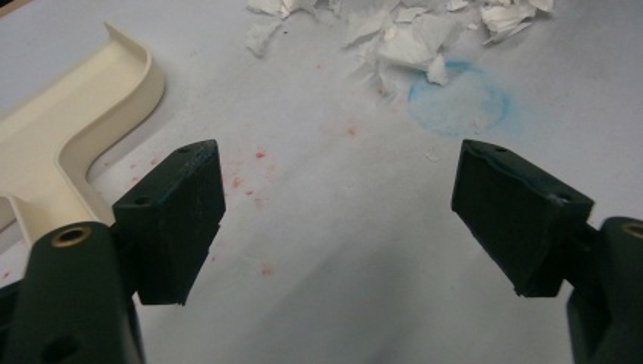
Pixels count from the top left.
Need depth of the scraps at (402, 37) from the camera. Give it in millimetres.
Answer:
170 millimetres
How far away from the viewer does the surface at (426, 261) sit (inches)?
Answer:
4.8 inches
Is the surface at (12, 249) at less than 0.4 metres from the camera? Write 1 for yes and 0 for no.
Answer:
1
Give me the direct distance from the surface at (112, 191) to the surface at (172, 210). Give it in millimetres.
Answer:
119 millimetres
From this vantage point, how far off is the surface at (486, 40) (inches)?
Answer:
6.8 inches
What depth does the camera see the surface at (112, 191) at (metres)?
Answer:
0.167 metres
